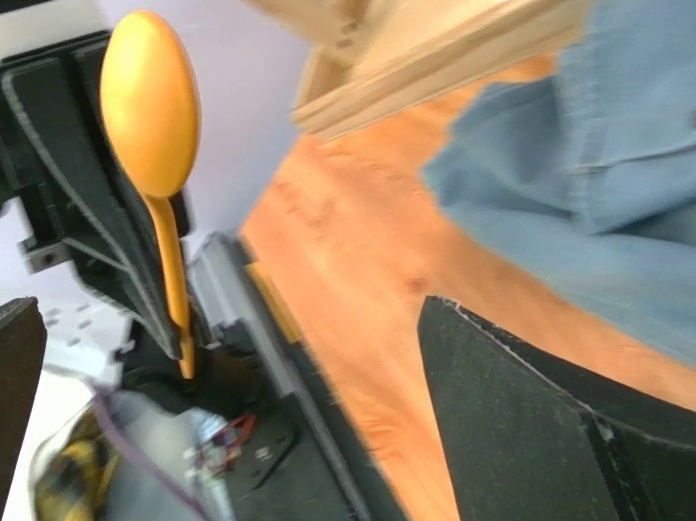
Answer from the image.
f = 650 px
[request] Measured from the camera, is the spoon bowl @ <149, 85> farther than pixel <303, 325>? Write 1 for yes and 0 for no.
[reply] 0
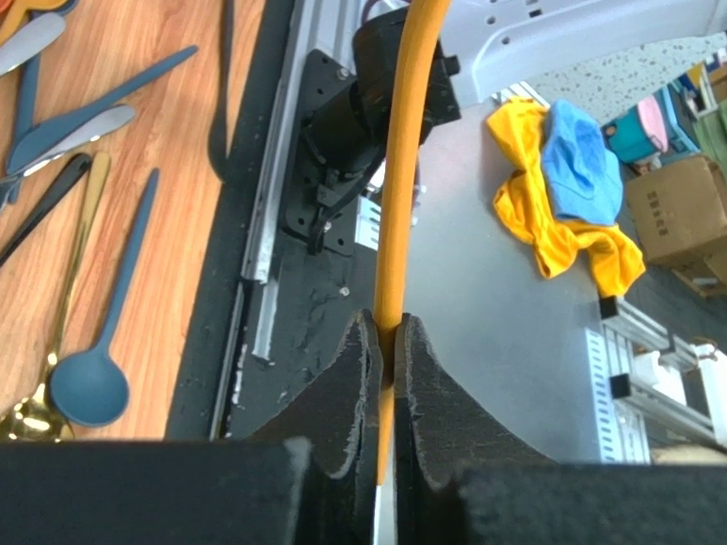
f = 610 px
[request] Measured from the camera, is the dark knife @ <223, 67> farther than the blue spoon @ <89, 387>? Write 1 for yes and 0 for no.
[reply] 1
